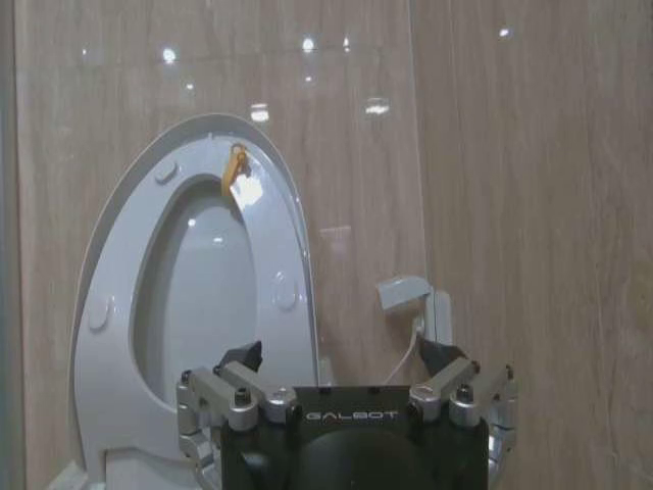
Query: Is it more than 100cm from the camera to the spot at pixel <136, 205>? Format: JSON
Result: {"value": false}
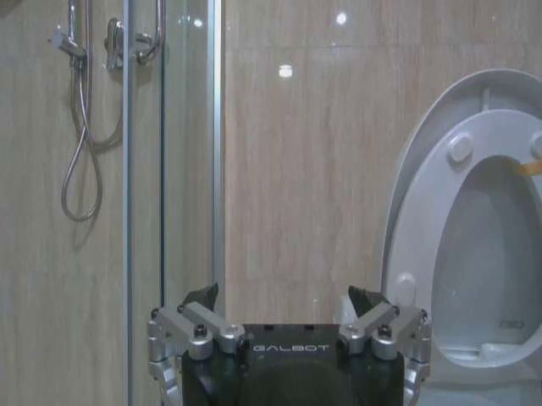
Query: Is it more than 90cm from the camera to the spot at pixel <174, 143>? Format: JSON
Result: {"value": false}
